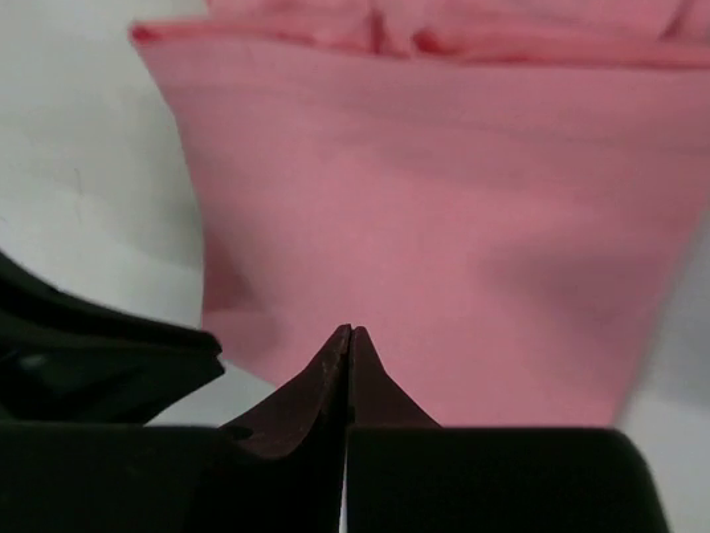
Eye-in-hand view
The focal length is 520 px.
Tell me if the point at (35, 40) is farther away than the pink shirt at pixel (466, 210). yes
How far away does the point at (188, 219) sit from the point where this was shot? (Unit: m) 0.313 meters
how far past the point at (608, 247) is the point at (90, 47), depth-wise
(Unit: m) 0.127 meters
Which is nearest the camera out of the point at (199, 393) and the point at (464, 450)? the point at (464, 450)
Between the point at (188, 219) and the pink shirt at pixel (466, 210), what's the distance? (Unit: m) 0.179 meters
